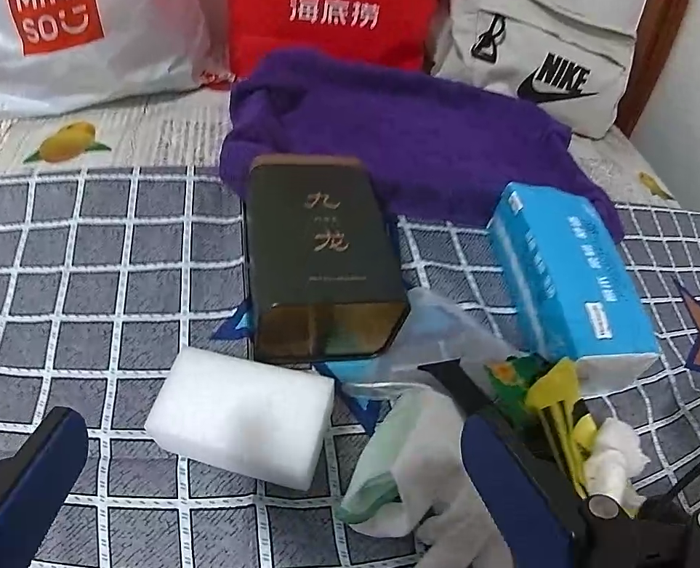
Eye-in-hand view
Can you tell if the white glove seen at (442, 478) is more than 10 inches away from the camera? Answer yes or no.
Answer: No
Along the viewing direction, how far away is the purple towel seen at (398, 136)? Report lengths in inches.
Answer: ~17.2 inches
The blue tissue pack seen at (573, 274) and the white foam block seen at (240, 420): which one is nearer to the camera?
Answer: The white foam block
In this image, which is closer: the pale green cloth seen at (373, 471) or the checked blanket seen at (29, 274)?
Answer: The pale green cloth
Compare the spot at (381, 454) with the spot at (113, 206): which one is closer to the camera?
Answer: The spot at (381, 454)
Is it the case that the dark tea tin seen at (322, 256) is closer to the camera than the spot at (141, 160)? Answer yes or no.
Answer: Yes
